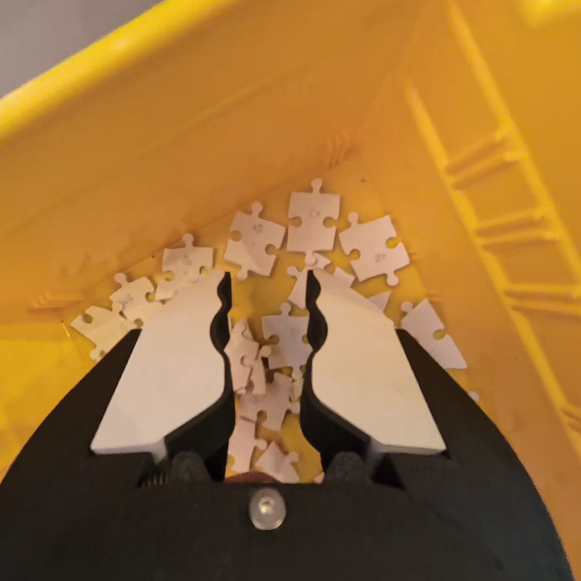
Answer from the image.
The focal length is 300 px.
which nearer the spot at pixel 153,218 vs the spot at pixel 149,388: the spot at pixel 149,388
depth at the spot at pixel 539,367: 11.3 centimetres
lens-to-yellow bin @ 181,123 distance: 8.1 centimetres
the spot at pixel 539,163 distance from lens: 8.1 centimetres
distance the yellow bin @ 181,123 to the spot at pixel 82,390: 7.3 centimetres
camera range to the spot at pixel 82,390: 6.9 centimetres
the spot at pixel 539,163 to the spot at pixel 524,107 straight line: 1.4 centimetres
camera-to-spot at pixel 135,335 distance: 8.6 centimetres
